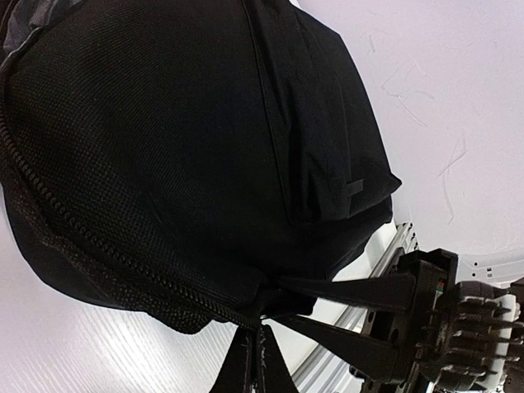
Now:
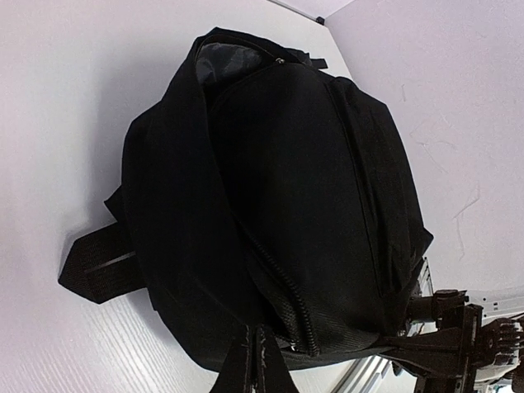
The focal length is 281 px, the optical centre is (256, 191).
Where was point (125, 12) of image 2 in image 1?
out of view
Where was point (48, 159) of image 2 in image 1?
out of view
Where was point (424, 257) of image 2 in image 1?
[408, 221]
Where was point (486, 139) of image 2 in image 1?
[467, 86]
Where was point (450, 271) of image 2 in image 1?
[439, 236]
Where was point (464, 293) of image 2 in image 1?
[455, 258]
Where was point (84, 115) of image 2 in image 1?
out of view
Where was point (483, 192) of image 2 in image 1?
[470, 145]
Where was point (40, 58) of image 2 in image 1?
out of view
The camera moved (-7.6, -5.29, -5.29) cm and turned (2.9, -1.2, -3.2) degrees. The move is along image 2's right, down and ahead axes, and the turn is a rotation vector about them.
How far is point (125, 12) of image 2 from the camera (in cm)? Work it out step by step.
In image 1: out of view, so can't triangulate
Estimated depth ≈ 27.1 cm
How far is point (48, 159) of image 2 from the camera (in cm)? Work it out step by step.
In image 1: out of view, so can't triangulate
Estimated depth ≈ 18.9 cm
